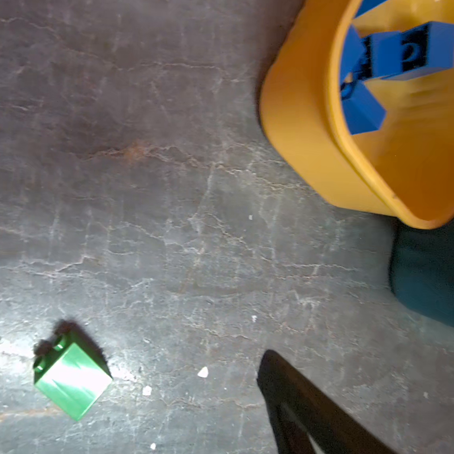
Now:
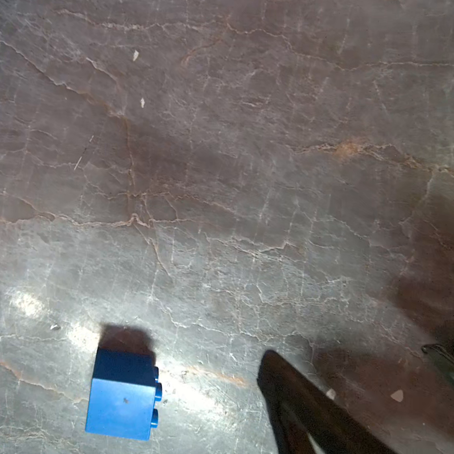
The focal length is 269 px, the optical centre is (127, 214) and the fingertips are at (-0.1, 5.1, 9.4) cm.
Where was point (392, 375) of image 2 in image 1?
[197, 356]
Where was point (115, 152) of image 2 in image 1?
out of view
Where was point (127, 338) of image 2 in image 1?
out of view
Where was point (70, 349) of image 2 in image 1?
out of view
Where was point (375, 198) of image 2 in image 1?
[165, 198]
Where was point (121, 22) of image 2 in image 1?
out of view
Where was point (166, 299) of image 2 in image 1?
out of view
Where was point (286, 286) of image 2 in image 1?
[90, 300]
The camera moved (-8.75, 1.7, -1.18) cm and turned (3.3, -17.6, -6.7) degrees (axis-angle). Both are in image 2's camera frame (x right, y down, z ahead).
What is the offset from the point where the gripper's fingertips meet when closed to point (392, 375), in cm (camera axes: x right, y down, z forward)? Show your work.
Same point in image 1: (197, 356)
Lens distortion: small
Corrected for the turn = (197, 356) rotated by (-3.3, 17.6, 6.7) degrees = (278, 411)
Shift in x = 278 − 392 = -114 px
Pixels from centre = 278 − 127 = 151 px
Depth = (focal length × move right − pixels from centre × move ahead) ÷ shift = (269 × (-8.75) − 151 × (-1.18)) ÷ (-114) = (-2353.75 − (-178.18)) ÷ (-114) = -2175.57 ÷ (-114) = 19.1 cm
Right of the camera ≈ 18.9 cm
Down from the camera ≈ 10.8 cm
From the fingertips = (right, down, depth) − fingertips = (18.9, 10.8, 19.1) − (-0.1, 5.1, 9.4) = (19.0, 5.7, 9.7) cm
Would the fingertips close on that exact spot? no
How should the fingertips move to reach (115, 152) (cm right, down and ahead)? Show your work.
Same point in image 1: out of view, so can't triangulate
Depth by eye ≈ 18.2 cm
Right of the camera ≈ -0.8 cm
Down from the camera ≈ -3.9 cm
From the fingertips = (right, down, depth) − fingertips = (-0.8, -3.9, 18.2) − (-0.1, 5.1, 9.4) = (-0.7, -9.0, 8.8) cm
Would the fingertips close on that exact spot? no
